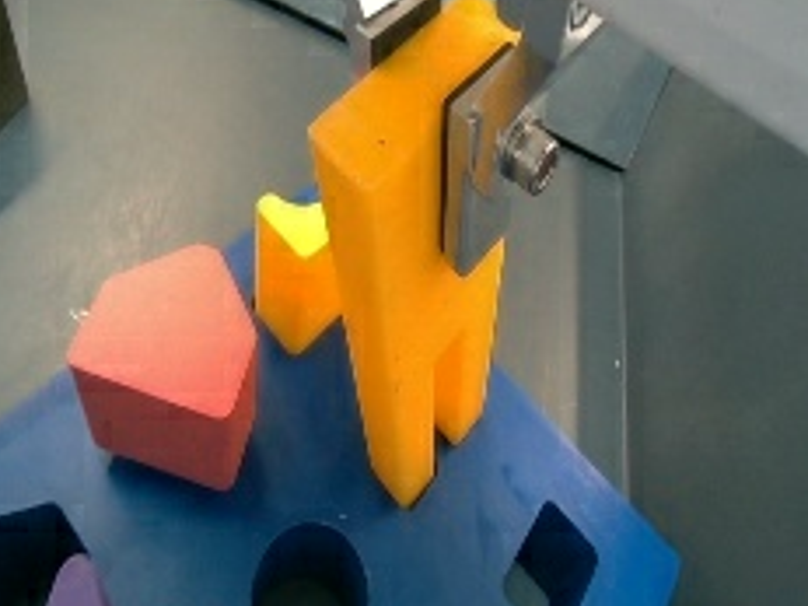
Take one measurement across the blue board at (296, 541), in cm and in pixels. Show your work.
Real size ≈ 23.9 cm
Edge pixels: (82, 541), (662, 541)
Size in the image = 662 - 82 = 580 px
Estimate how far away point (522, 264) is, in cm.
38.8
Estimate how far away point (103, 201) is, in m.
0.323
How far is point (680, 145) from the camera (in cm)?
40.9
